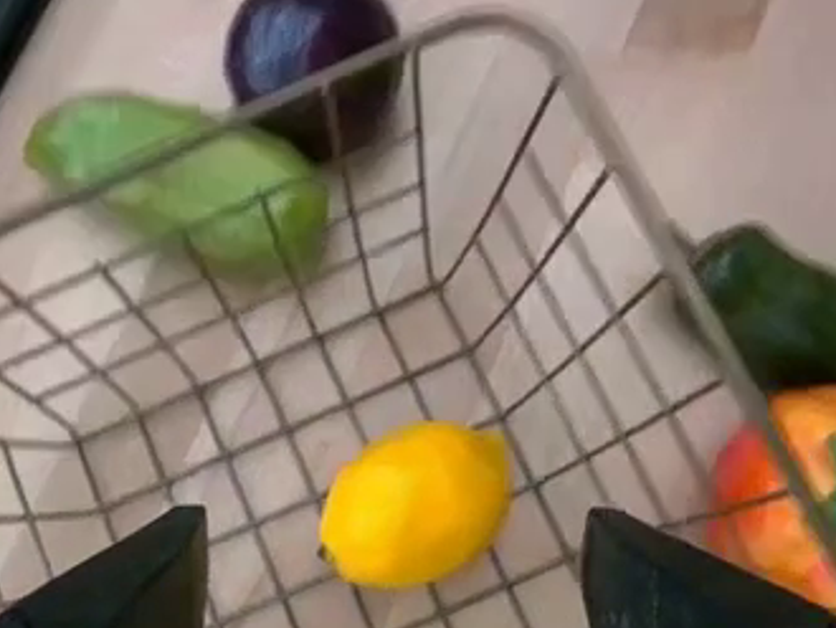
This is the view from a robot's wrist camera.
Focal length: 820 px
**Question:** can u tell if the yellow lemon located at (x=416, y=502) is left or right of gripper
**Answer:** The lateral correction needed for the yellow lemon located at (x=416, y=502) is to the right.

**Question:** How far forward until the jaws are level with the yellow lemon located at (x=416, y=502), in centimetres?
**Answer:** Projected onto the approach axis, the distance from the fingertips to the yellow lemon located at (x=416, y=502) comes to 14.1 cm.

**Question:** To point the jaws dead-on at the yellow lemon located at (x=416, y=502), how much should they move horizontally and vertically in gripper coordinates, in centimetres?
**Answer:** The alignment correction needed for the yellow lemon located at (x=416, y=502) in the end effector's frame is 1.7 cm to the right and 6.7 cm down.

